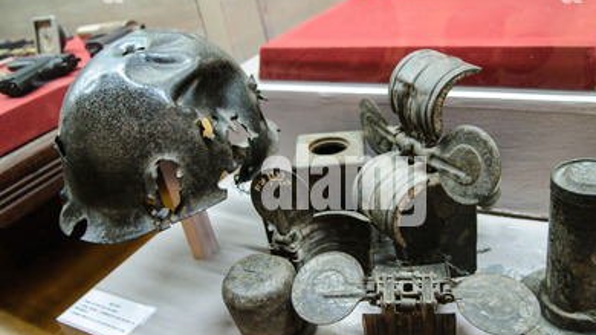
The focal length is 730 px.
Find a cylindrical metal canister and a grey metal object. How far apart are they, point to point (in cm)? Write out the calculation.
Cylindrical metal canister: pixel (586, 233), depth ≈ 66.9 cm
Grey metal object: pixel (411, 323), depth ≈ 72.1 cm
Offset in the image plane ≈ 17.9 cm
Depth offset = 72.1 − 66.9 = 5.2 cm
Total distance = √(offset in the image plane² + depth offset²) = √(17.9² + 5.2²) = 18.6 cm
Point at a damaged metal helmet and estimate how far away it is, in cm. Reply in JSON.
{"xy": [155, 130], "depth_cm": 70.5}
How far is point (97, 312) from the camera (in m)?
0.851
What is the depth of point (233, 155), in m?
0.759
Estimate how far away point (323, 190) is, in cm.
82.2
